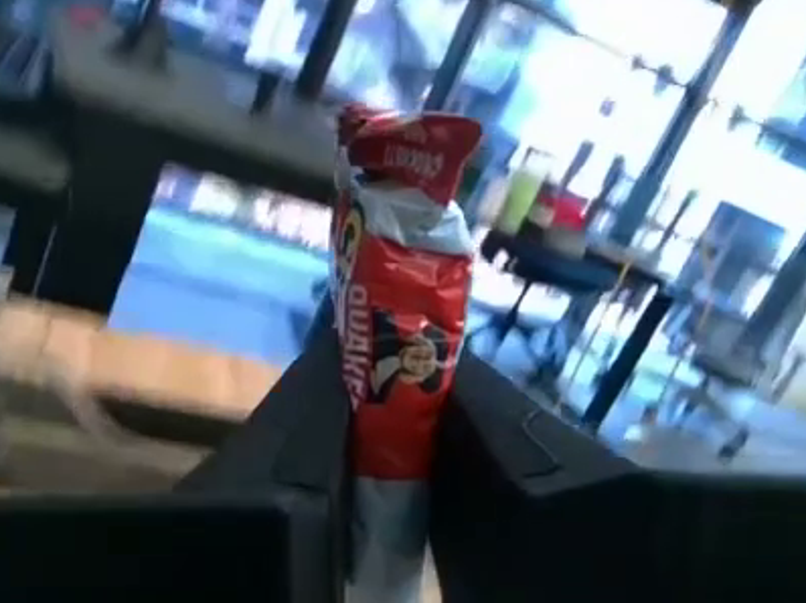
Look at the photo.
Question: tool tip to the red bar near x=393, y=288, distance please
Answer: around 0.031 metres

